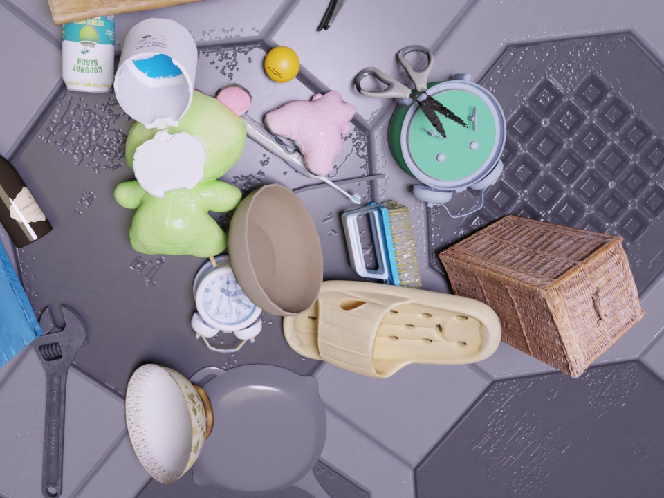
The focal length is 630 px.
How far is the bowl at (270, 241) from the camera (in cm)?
73.0
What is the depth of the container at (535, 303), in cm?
72.8
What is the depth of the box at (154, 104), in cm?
62.9
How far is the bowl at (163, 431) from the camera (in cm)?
78.2
